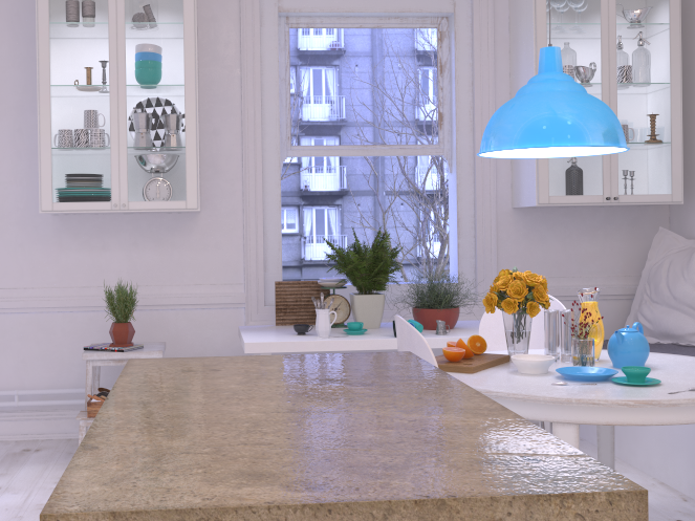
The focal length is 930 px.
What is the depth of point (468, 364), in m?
3.364
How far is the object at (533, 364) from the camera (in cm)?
318.8
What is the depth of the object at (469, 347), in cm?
339.9
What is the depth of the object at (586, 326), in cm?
322.8
